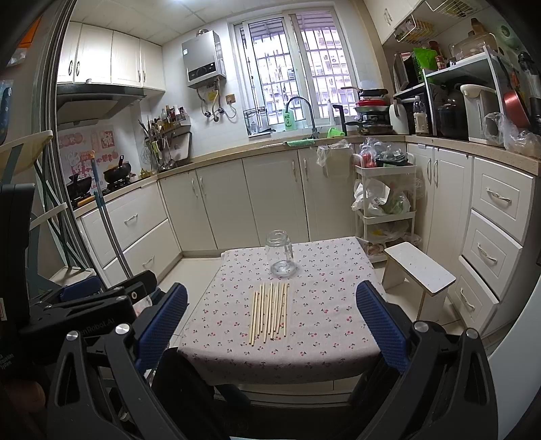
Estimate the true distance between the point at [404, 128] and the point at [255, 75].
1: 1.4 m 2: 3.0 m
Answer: 1
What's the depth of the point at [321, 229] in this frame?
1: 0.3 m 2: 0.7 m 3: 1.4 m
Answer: 3
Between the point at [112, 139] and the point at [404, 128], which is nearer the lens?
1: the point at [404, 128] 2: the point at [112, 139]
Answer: 1
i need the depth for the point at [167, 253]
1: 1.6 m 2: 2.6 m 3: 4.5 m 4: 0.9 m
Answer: 1
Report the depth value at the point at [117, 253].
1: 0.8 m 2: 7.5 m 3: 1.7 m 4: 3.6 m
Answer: 1
